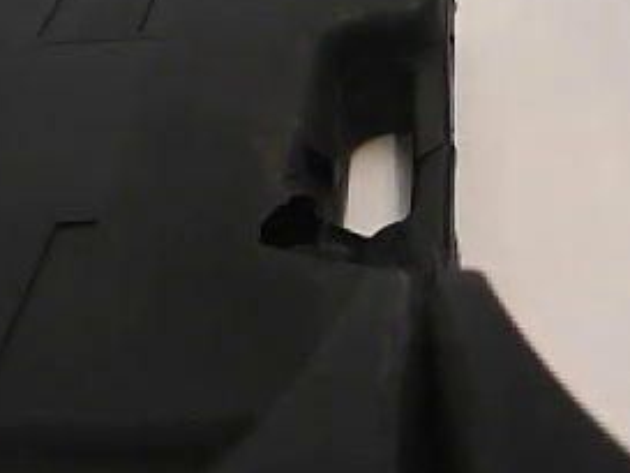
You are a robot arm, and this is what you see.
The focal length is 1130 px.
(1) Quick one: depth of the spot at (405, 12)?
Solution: That's 414 mm.
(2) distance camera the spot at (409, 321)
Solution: Approximately 103 mm.
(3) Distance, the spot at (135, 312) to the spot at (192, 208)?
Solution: It comes to 42 mm.
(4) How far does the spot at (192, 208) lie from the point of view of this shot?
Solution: About 339 mm.
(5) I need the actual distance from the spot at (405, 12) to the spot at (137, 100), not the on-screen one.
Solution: Roughly 103 mm.
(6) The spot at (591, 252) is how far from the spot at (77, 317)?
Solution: Roughly 173 mm.
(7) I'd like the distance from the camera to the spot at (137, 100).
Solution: It's 389 mm away.
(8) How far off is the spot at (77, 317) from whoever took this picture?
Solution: Roughly 312 mm.
